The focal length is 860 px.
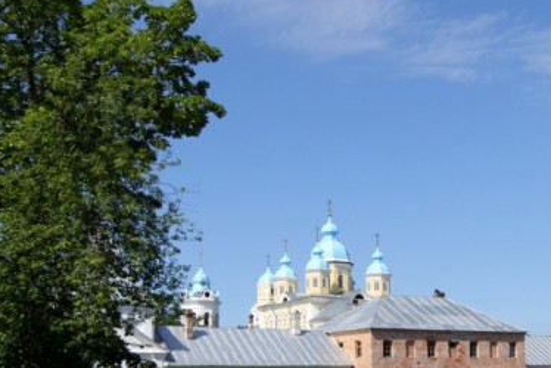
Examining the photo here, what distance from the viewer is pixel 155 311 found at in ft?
55.1

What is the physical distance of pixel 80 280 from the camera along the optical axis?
49.5 ft

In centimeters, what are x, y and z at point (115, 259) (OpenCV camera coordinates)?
(-293, 143, 1618)

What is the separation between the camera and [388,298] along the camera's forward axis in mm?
48160

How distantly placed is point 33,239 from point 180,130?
19.7ft

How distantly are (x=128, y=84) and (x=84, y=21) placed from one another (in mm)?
3147

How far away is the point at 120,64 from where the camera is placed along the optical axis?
60.4ft

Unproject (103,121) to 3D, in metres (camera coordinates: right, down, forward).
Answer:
(-3.36, -1.21, 17.57)

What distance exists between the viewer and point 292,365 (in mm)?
43672

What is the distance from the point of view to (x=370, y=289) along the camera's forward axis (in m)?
77.7

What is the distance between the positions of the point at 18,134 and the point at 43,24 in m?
4.25

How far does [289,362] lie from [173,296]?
27882mm

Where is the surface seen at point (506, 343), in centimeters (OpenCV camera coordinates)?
(1312, 909, 4731)

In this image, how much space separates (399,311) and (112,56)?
3134 centimetres

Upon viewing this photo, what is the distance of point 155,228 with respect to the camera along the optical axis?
16.7 metres

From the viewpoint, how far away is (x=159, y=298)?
16669mm

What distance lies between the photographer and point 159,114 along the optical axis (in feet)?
64.2

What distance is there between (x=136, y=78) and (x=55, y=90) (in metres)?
1.62
